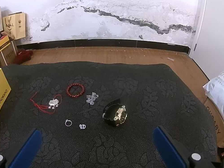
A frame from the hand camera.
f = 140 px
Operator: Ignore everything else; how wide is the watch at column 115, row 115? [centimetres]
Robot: I'd put it at 6.9 cm.
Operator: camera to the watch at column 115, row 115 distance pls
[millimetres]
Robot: Depth: 340 mm.
